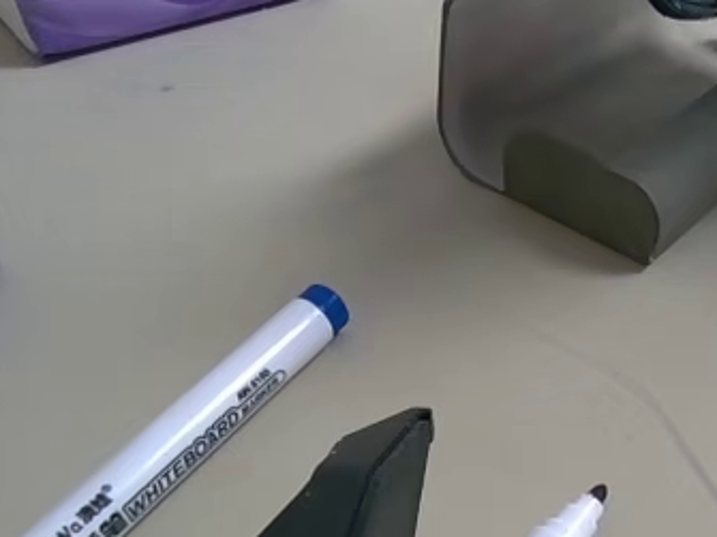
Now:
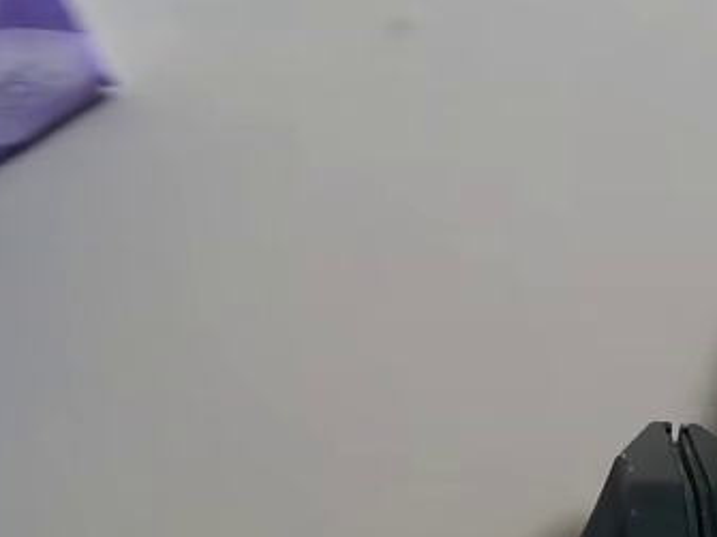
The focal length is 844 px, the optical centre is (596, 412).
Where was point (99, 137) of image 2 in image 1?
[321, 5]
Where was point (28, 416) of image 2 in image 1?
[265, 99]
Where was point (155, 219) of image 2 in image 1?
[342, 42]
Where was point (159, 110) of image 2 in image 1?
[355, 0]
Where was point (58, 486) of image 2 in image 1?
[274, 125]
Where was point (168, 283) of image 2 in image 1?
[343, 66]
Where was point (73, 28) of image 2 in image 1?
out of view
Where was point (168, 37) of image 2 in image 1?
out of view
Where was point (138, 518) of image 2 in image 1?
[309, 142]
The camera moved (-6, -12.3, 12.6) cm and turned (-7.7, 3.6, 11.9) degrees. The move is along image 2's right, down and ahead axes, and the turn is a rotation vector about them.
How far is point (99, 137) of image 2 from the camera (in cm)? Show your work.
Same point in image 1: (321, 5)
Lens distortion: small
Corrected for the turn = (321, 5) rotated by (7.7, -3.6, -11.9) degrees = (138, -78)
Shift in y = -78 − 137 = -215 px
Pixels from centre = -78 − 412 = -490 px
Depth = (focal length × move down − pixels from centre × move ahead) ÷ shift = (844 × (-12.3) − (-490) × 12.6) ÷ (-215) = (-10381.2 − (-6174)) ÷ (-215) = -4207.2 ÷ (-215) = 19.6 cm
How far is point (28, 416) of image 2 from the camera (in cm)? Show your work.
Same point in image 1: (265, 99)
Lens distortion: too large to triangulate
Depth ≈ 15.0 cm
